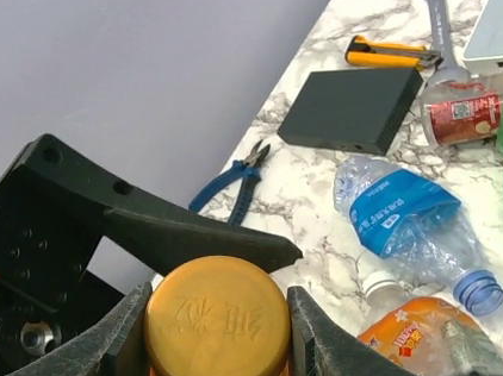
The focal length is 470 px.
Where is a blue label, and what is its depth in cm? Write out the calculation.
Position in the image: (403, 195)
Edge pixels: (356, 231), (438, 185)
Size in pixels = sqrt((438 - 356)^2 + (231 - 185)^2) = 94 px
Actual size ≈ 8.5 cm
Depth = focal length * actual size / size in pixels = 470 * 8.5 / 94 = 42.5 cm
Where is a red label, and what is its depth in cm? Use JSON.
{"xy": [461, 120], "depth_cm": 40.4}
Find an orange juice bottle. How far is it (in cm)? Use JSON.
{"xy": [422, 334], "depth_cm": 32.1}
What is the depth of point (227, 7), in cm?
68.0
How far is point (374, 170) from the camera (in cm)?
44.9
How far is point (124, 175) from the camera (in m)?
0.669
